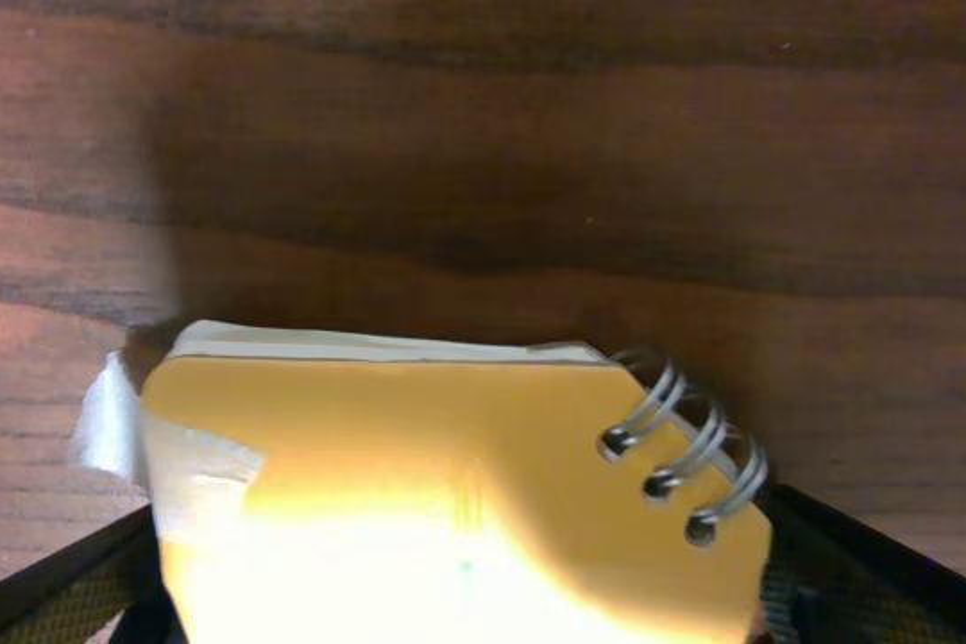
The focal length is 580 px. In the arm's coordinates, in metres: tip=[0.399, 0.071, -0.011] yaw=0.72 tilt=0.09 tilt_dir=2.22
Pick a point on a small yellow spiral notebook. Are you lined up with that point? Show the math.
Small yellow spiral notebook: at (417, 491)
Going straight down, the gripper lands at: (476, 532)
Error right in the image ≈ -0.008 m
Error up in the image ≈ 0.021 m
Image right, in the arm's axes = (cos(yaw), sin(yaw)) = (cos(0.72), sin(0.72)) = (0.752, 0.659)
Image up, in the arm's axes = (-sin(yaw), cos(yaw)) = (-0.659, 0.752)
Move = error right · image right + error up · image up = -0.008 · (0.752, 0.659) + 0.021 · (-0.659, 0.752) = (-0.020, 0.011) m
Target = tip + move = (0.399, 0.071) + (-0.020, 0.011) = (0.379, 0.082) m
Distance to move = √((-0.020)² + 0.011²) = 0.023 m
Lined up (within 0.02 m)? 0.023 ≥ 0.02, so no
